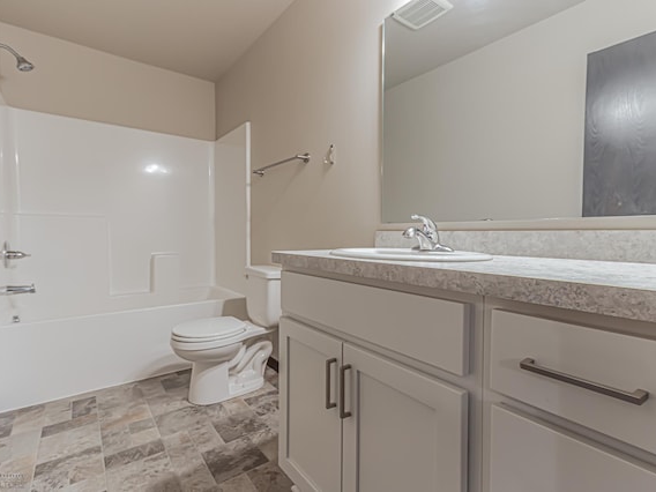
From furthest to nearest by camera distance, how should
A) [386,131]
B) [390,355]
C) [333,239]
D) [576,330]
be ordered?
[333,239]
[386,131]
[390,355]
[576,330]

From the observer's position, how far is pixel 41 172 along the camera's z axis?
2560 mm

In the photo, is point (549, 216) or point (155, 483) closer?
point (549, 216)

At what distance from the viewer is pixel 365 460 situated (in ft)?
2.86

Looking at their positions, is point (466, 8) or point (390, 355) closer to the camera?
point (390, 355)

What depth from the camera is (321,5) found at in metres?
1.91

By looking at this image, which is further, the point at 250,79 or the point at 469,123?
the point at 250,79

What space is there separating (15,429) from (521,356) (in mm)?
2252

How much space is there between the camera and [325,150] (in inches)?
74.5

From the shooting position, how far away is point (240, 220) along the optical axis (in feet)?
9.27

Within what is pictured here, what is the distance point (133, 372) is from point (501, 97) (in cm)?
245

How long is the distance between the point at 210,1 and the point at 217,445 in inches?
98.6

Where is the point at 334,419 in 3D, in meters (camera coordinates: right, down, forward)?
(0.02, 0.49, 0.97)

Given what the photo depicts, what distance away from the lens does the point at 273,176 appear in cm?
239

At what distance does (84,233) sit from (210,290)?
1102 mm

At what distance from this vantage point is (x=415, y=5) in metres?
1.42

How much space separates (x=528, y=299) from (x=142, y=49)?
328 cm

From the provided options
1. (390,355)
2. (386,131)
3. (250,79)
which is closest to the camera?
(390,355)

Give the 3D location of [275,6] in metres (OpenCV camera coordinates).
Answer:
(-0.33, -1.53, 2.22)

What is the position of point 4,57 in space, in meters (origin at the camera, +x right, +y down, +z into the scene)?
(-2.26, -1.32, 2.42)

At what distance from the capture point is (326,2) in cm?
188

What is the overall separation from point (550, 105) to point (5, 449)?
98.1 inches

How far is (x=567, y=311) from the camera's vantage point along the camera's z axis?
1.68 feet
